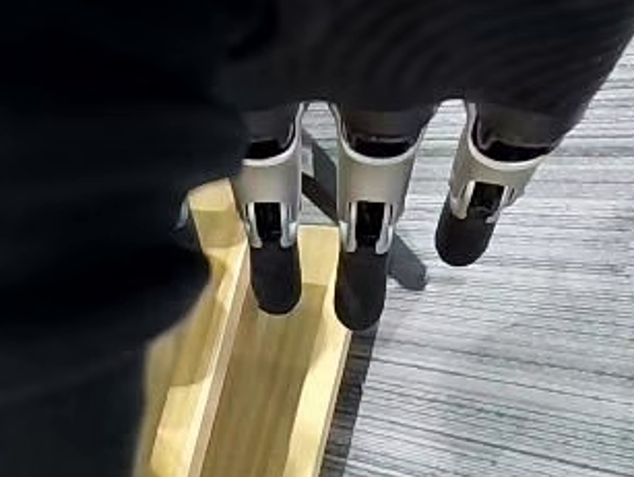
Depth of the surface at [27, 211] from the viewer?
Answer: Estimated at 4.5 centimeters.
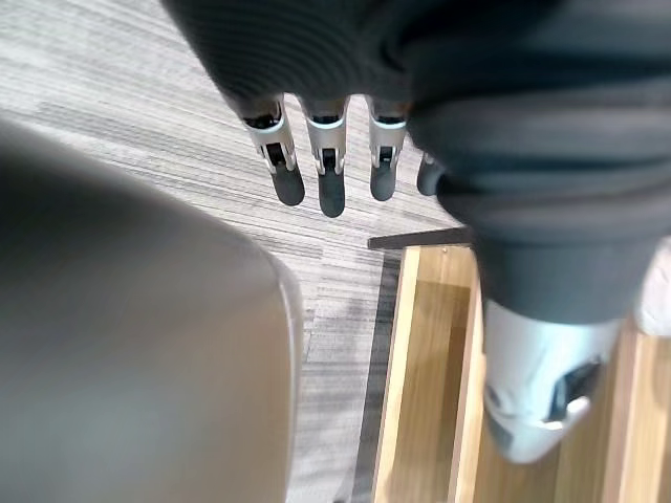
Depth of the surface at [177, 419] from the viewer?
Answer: Estimated at 14.8 centimeters.
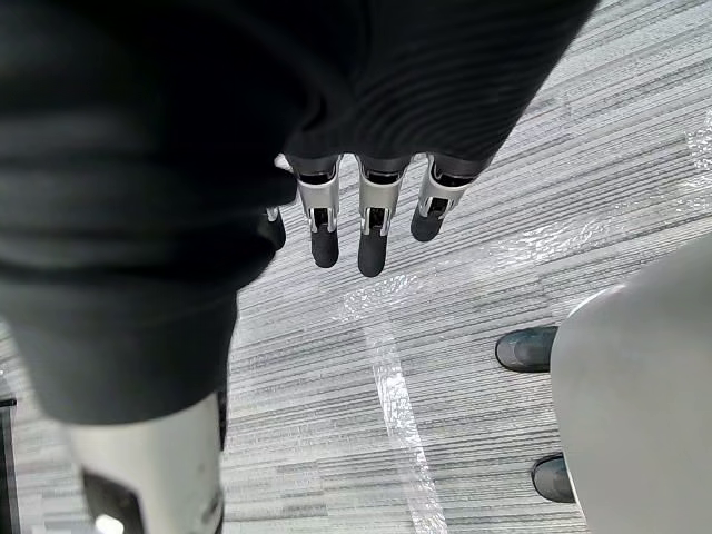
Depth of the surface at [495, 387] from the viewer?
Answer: Estimated at 51.7 centimeters.
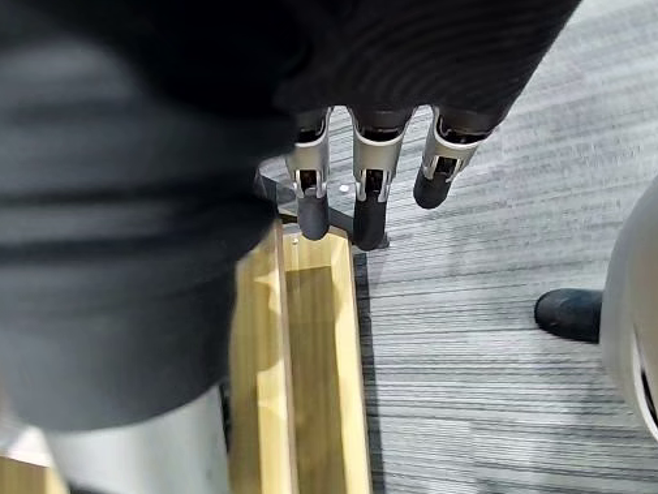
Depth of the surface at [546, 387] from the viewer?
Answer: Estimated at 50.3 centimeters.
